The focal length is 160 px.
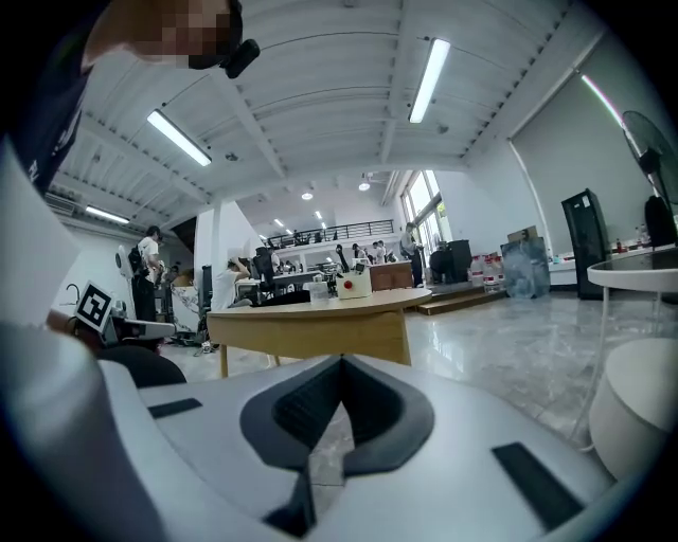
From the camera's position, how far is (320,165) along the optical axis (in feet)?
9.00

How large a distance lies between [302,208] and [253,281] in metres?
4.88

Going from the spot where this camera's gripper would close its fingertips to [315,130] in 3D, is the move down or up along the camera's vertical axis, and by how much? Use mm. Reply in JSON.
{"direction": "up", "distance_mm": 2308}

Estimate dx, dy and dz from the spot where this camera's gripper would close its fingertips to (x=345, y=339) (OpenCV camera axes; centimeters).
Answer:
(1.8, 10.4, 25.7)

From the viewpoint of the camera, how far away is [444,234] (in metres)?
4.66

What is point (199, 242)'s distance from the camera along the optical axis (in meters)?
3.08

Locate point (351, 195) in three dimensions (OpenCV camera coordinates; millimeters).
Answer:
(431, -3326, 6397)

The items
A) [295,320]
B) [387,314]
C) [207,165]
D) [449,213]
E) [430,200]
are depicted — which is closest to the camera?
[387,314]

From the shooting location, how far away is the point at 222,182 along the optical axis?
2.66 m

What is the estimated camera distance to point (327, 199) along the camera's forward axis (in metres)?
6.40

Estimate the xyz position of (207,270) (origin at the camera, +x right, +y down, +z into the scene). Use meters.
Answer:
(-2.974, -0.066, 2.951)

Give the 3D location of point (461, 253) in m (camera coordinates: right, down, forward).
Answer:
(2.506, -0.416, 2.869)

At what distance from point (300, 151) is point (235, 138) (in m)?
1.11

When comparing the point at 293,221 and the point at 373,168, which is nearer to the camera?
the point at 373,168

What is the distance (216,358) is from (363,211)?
6529mm

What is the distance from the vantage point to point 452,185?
333.6 centimetres

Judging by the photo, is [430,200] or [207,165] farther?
[430,200]

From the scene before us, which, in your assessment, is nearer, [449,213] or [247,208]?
[449,213]

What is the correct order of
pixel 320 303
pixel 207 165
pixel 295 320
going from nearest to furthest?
pixel 295 320 → pixel 320 303 → pixel 207 165

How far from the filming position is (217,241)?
2.73 m

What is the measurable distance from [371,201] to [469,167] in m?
4.15

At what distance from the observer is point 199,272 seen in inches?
118.39

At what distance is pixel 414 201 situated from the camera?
6147 mm

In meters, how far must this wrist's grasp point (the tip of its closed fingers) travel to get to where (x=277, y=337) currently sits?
0.41

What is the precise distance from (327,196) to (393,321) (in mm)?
6985

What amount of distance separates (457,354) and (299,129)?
3.27 meters

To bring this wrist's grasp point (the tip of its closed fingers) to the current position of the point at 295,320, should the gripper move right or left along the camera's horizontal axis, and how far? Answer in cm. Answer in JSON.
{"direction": "left", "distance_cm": 11.7}
